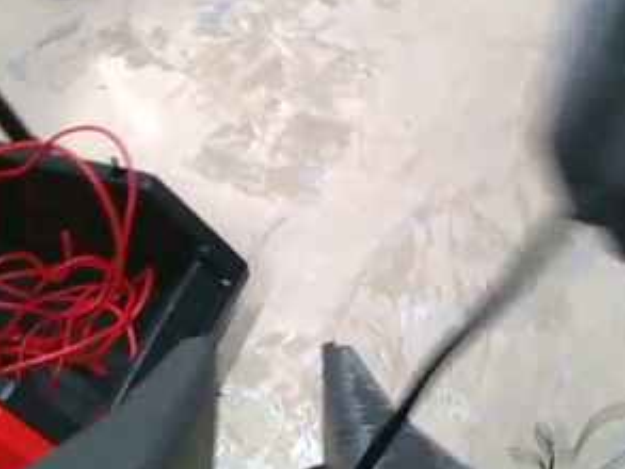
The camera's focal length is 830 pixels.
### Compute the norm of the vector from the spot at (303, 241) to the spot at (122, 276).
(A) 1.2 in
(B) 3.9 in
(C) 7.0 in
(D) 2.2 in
(B)

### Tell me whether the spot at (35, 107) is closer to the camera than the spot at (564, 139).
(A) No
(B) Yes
(A)

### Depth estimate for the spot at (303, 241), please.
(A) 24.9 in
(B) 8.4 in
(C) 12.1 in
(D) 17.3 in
(D)

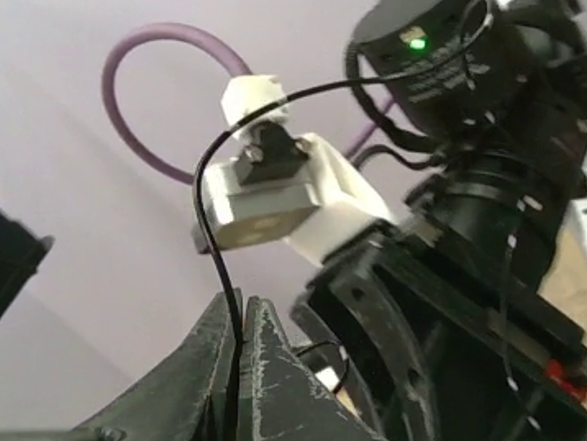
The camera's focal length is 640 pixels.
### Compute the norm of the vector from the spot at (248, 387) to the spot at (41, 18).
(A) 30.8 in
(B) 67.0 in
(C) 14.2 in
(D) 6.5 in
(A)

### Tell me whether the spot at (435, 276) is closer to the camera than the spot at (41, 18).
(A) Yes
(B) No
(A)

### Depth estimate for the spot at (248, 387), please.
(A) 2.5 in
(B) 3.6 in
(B)

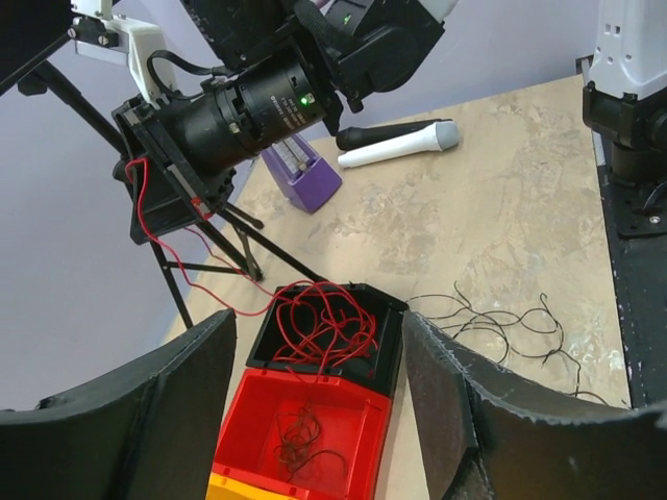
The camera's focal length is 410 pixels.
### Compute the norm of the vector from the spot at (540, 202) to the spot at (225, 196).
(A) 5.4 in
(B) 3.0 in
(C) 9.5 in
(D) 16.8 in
(D)

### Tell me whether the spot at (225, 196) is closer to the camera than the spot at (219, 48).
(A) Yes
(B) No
(B)

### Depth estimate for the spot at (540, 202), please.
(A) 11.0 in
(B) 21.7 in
(B)

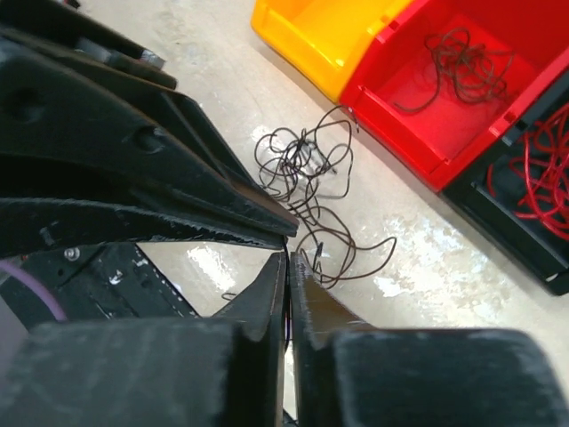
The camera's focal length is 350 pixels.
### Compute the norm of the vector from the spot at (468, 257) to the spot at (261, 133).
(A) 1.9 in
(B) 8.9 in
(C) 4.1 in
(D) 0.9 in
(B)

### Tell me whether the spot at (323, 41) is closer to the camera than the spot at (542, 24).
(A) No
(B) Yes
(A)

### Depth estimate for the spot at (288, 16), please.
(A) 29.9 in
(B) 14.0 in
(B)

